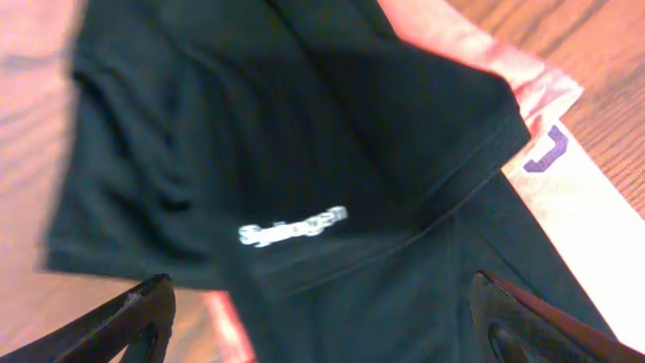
(1) For alignment with the dark cloth located at <267, 115>, how should the TCP move sideways and vertically in the tool frame, in cm? A rough figure will do. Count right and up as positive.
Solution: [-3, +3]
(2) How far laterally do the gripper fingers have to travel to be aligned with the small white logo located at <258, 236>, in cm? A rough figure will do. Use signs: + is right.
Solution: -3
(3) How far off is the dark cloth located at <267, 115> from whoever took this picture, in cm? A rough figure will do.
Solution: 19
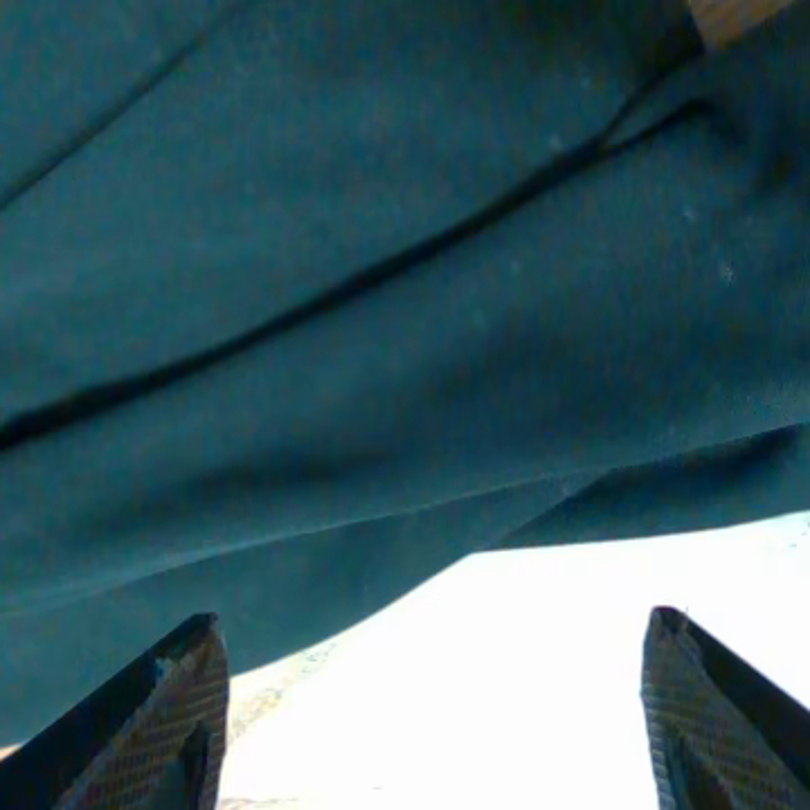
(4) For alignment with the black fabric located at <253, 302>, how should the TCP move sideways and vertically in the tool frame, in cm? A rough figure will do. Count right and up as positive.
Solution: [-5, +1]
(5) How far off is the black fabric located at <253, 302> from whoever took this picture, in cm? A rough figure will do.
Solution: 21
